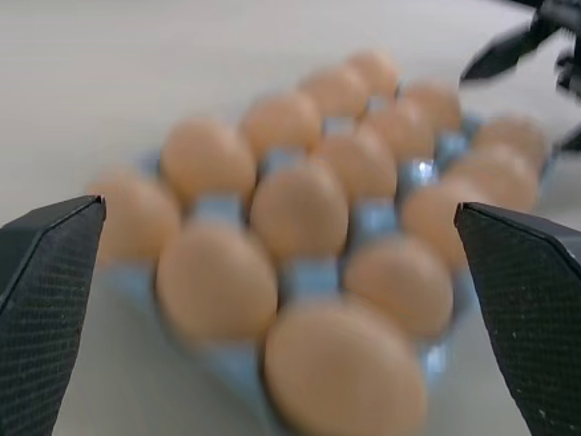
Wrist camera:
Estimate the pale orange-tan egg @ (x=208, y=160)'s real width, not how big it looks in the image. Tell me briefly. Best guess: 4.3cm.
